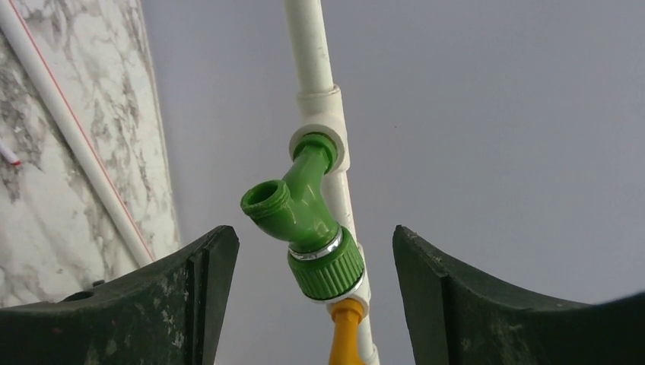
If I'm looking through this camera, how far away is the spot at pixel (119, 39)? It's roughly 60.7 cm from the lens.
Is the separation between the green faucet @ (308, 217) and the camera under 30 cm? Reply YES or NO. YES.
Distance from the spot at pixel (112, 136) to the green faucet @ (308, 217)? It comes to 54.3 cm.
